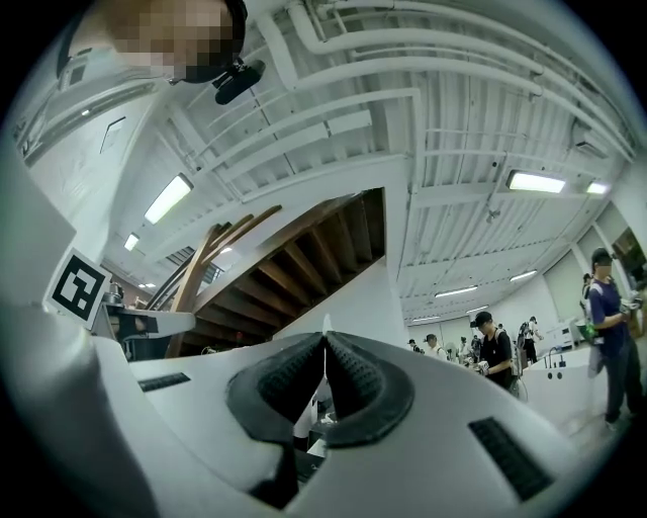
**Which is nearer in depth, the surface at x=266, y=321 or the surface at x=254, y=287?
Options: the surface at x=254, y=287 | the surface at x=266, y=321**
the surface at x=254, y=287

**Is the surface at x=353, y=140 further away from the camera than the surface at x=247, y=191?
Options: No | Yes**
No

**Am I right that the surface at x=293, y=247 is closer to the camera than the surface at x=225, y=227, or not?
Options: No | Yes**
Yes

